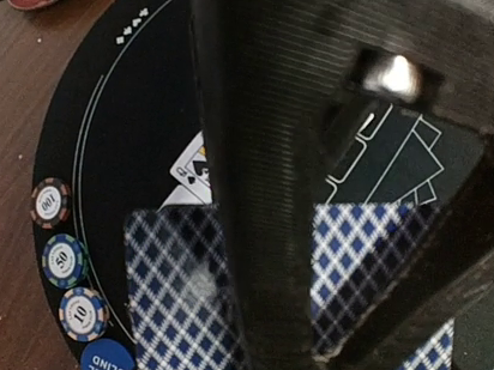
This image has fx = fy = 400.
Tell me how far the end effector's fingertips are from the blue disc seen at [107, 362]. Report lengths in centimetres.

Around 21.9 cm to the blue disc seen at [107, 362].

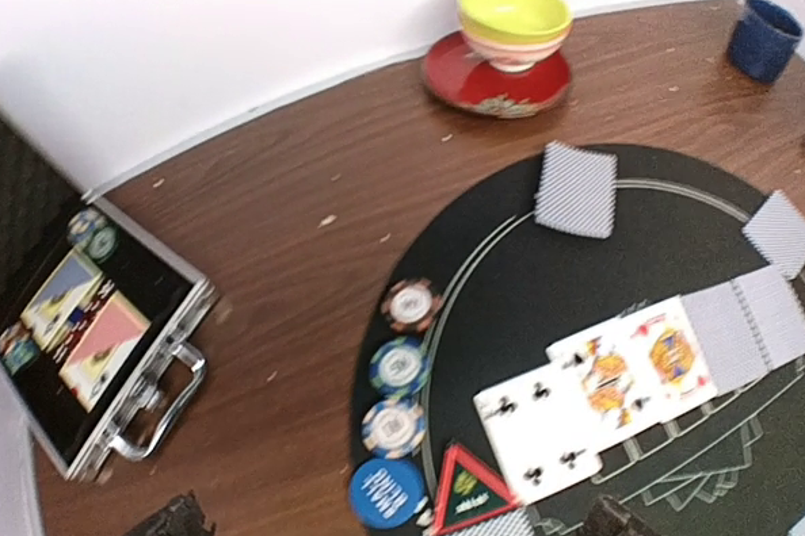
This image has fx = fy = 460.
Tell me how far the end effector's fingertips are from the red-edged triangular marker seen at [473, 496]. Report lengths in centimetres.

Around 21.1 cm to the red-edged triangular marker seen at [473, 496].

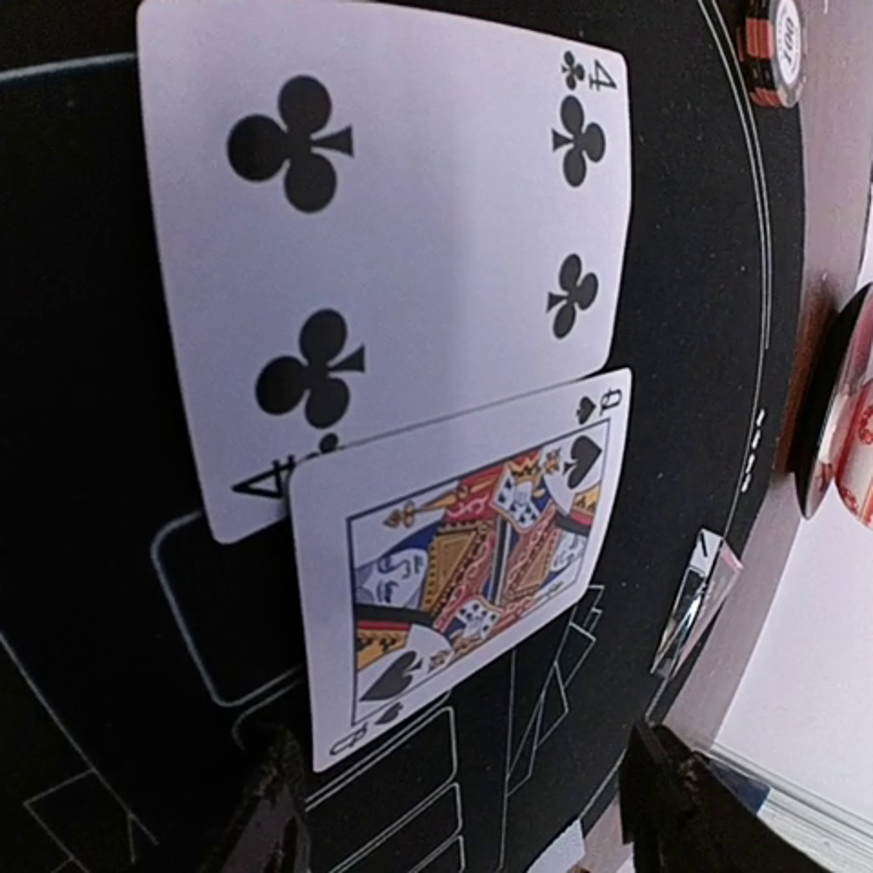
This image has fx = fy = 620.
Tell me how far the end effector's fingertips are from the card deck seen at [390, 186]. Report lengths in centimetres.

Around 8.8 cm to the card deck seen at [390, 186].

